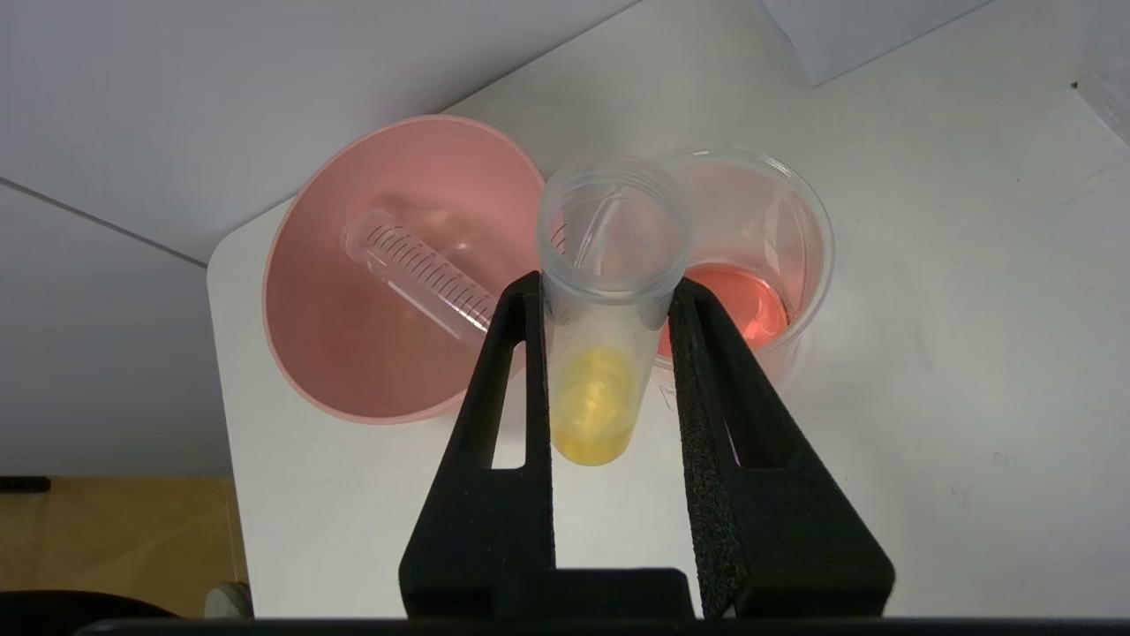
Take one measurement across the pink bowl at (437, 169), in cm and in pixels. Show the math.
Physical size: about 14.8 cm
Edge pixels: (317, 405), (480, 122)
Size in pixels = sqrt((480 - 317)^2 + (405 - 122)^2) = 327 px
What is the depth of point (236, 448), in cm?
34.8
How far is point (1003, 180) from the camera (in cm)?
26.4
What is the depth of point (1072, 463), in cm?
22.7
